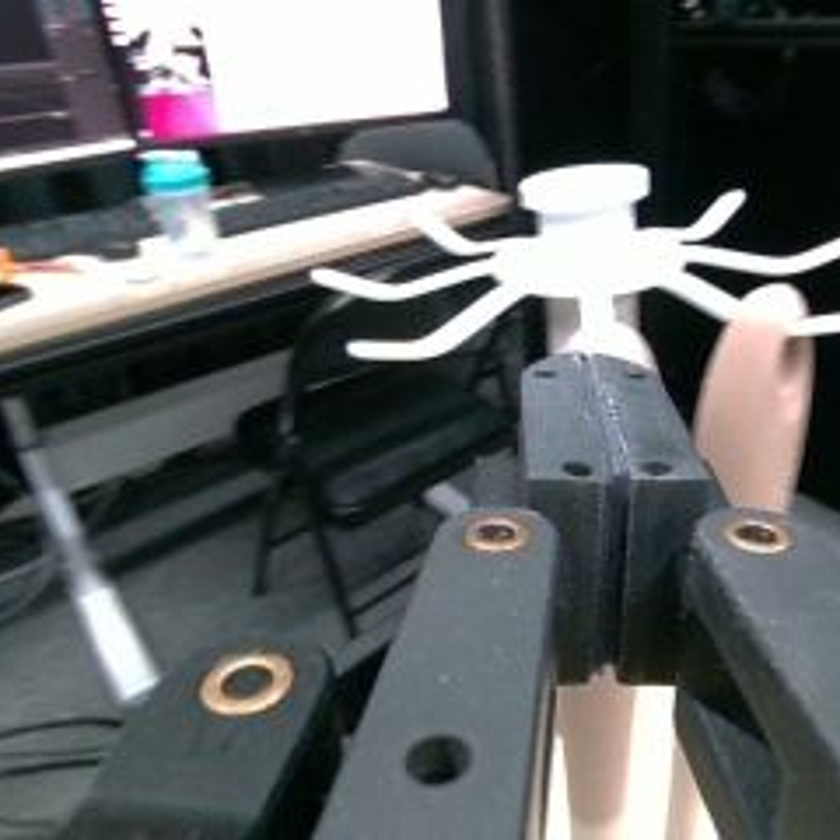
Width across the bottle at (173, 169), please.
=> 8 cm
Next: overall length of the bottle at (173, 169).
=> 16 cm
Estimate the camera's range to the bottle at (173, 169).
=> 115 cm
